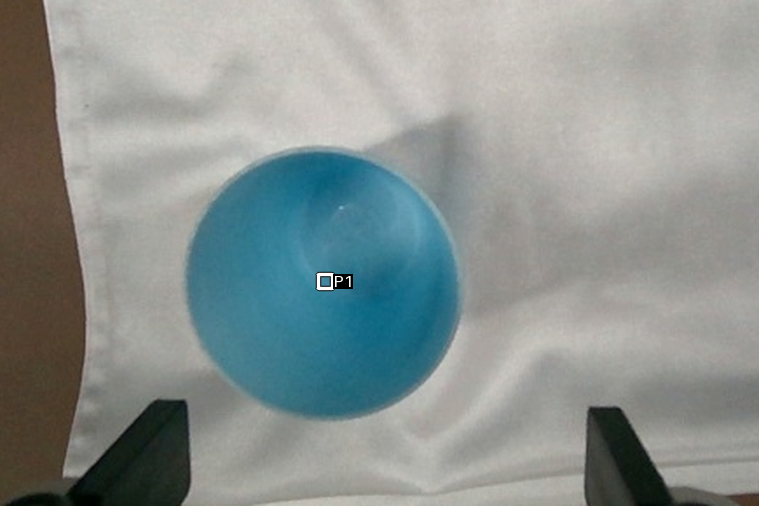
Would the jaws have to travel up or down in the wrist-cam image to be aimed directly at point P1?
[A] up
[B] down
[A]
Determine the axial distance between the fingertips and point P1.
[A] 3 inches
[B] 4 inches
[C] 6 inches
[B]
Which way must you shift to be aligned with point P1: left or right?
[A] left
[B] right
[A]
